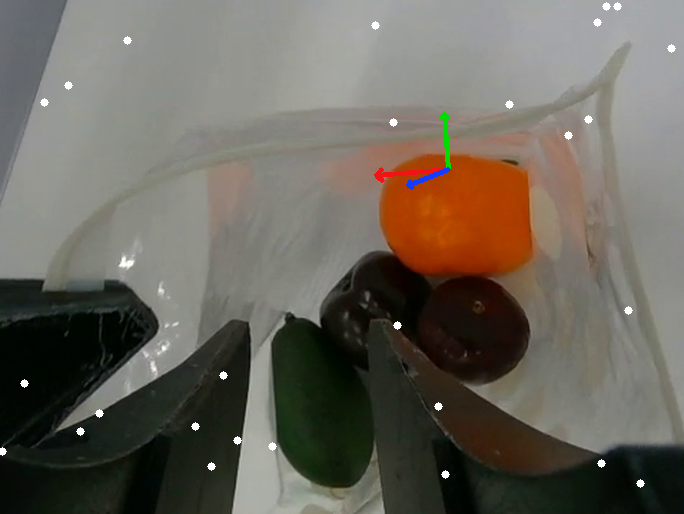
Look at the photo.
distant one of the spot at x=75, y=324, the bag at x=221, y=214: bag at x=221, y=214
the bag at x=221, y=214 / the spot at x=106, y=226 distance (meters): 0.12
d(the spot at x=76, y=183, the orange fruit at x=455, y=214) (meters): 0.36
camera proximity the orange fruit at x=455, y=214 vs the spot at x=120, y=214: orange fruit at x=455, y=214
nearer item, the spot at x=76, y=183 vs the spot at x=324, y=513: spot at x=324, y=513
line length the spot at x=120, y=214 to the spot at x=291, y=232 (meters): 0.16
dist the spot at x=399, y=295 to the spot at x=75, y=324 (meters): 0.20
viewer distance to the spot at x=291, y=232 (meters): 0.38
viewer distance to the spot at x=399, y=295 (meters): 0.30
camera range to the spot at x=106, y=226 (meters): 0.46
